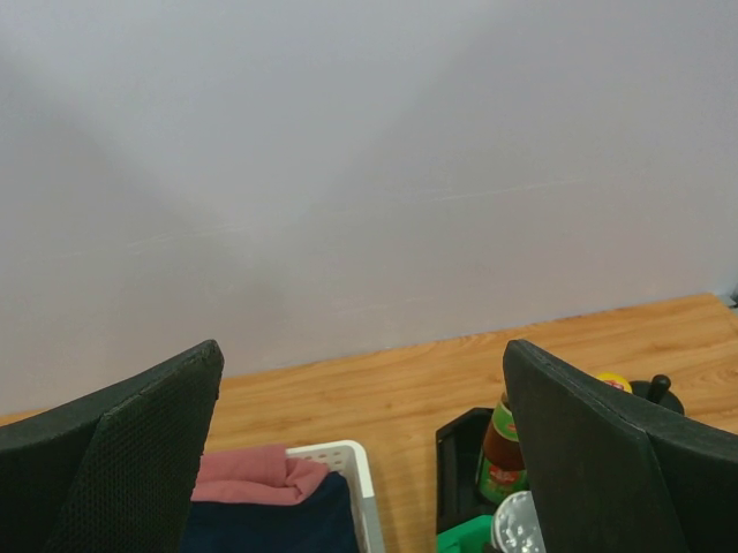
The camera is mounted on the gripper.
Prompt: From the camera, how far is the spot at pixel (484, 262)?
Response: It's roughly 66.3 cm from the lens.

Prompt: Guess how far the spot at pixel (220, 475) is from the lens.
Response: The depth is 48.7 cm.

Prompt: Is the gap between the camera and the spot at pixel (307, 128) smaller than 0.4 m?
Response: nope

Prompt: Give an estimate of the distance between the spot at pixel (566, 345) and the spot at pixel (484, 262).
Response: Best guess: 18.3 cm.

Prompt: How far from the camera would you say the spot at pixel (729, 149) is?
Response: I'd estimate 62.9 cm.

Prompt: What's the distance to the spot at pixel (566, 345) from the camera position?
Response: 71.5 cm.

